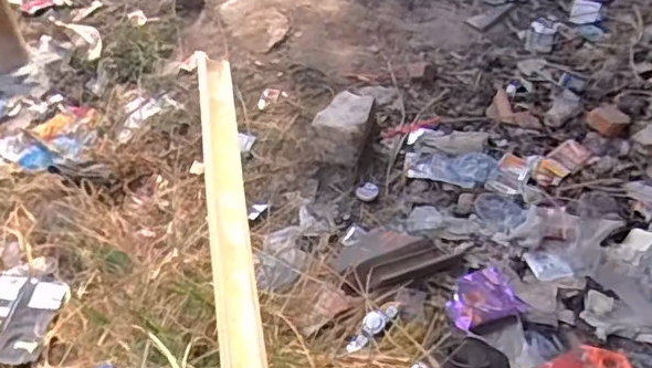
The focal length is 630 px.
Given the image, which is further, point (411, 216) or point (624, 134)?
point (624, 134)

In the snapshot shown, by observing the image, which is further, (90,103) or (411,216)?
(90,103)

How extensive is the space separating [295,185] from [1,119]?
2.062 feet

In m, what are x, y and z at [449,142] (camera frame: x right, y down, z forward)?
(0.253, -0.086, 1.300)

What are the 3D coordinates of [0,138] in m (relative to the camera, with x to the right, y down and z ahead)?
(-0.643, -0.090, 1.262)

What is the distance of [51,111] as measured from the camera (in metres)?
1.326

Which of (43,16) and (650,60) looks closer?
(650,60)

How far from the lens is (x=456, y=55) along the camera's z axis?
58.95 inches

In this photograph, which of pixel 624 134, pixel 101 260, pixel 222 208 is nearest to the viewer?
pixel 222 208

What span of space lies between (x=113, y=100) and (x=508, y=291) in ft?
2.890

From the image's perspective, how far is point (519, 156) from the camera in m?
1.287

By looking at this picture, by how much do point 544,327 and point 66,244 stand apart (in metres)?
0.764

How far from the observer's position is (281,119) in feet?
4.376

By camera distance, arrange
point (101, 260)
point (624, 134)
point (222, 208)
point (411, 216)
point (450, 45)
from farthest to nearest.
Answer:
point (450, 45) > point (624, 134) > point (411, 216) > point (101, 260) > point (222, 208)

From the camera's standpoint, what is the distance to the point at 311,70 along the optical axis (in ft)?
4.704

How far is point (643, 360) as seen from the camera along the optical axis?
3.081 feet

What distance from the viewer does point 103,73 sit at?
1381 millimetres

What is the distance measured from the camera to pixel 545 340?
97.2cm

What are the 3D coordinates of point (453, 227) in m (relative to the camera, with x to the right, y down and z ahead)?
(0.229, 0.077, 1.137)

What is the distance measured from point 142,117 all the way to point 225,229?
89.1 centimetres

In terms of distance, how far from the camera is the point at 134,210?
44.68 inches

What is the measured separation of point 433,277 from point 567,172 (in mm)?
389

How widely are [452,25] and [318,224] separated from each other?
0.705 m
